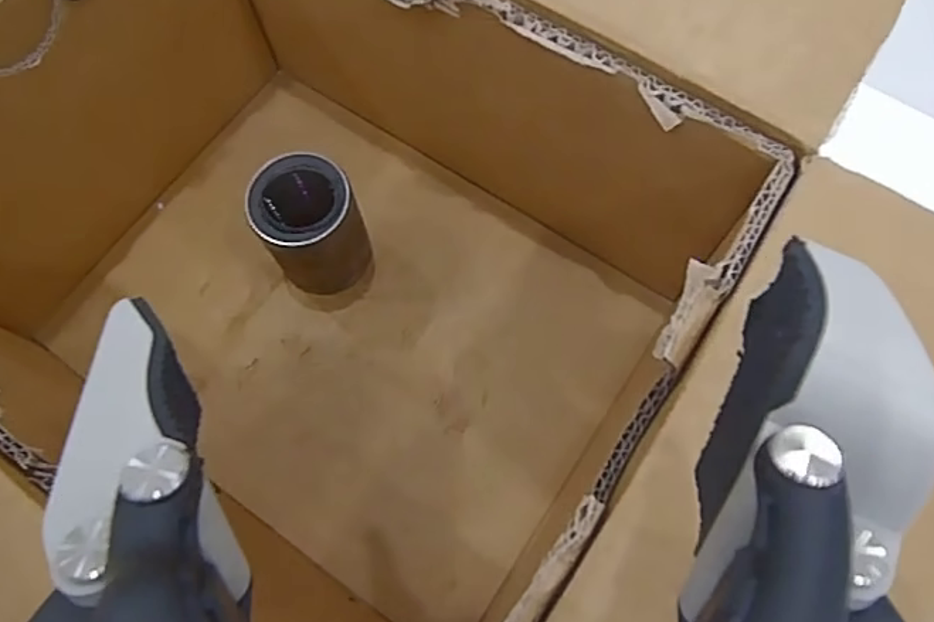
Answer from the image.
The hollow metal cylinder at pixel x=329, y=241 measures 4.6 cm across.
The object referred to as the hollow metal cylinder at pixel x=329, y=241 is roughly 7.6 cm long.
From where the picture was taken, the hollow metal cylinder at pixel x=329, y=241 is about 32.0 cm away.
